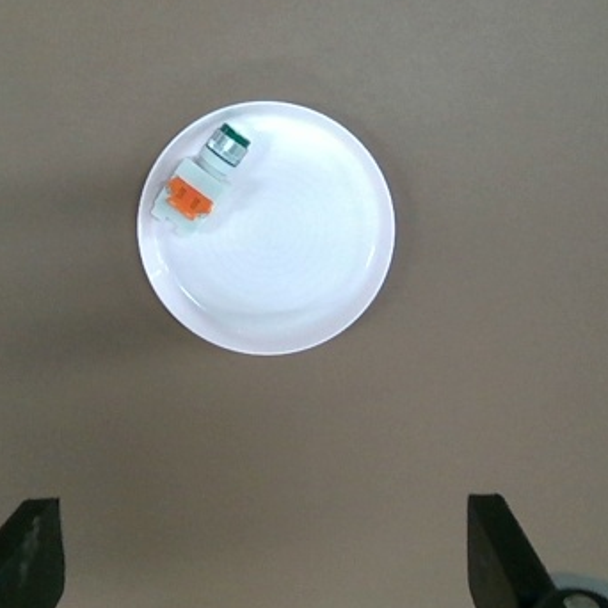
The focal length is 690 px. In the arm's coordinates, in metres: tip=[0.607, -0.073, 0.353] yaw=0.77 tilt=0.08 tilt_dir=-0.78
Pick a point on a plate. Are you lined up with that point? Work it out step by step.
Plate: pixel (288, 260)
Spot straight below the gripper: (289, 248)
Error right in the picture ≈ -0.001 m
Error up in the picture ≈ -0.009 m
Picture right, in the arm's axes = (cos(yaw), sin(yaw)) = (cos(0.77), sin(0.77)) = (0.718, 0.696)
Picture up, in the arm's axes = (-sin(yaw), cos(yaw)) = (-0.696, 0.718)
Move = error right · picture right + error up · picture up = -0.001 · (0.718, 0.696) + (-0.009) · (-0.696, 0.718) = (0.006, -0.007) m
Target = tip + move = (0.607, -0.073) + (0.006, -0.007) = (0.613, -0.080) m
Distance to move = √(0.006² + (-0.007)²) = 0.009 m
Lined up (within 0.02 m)? 0.009 < 0.02, so yes
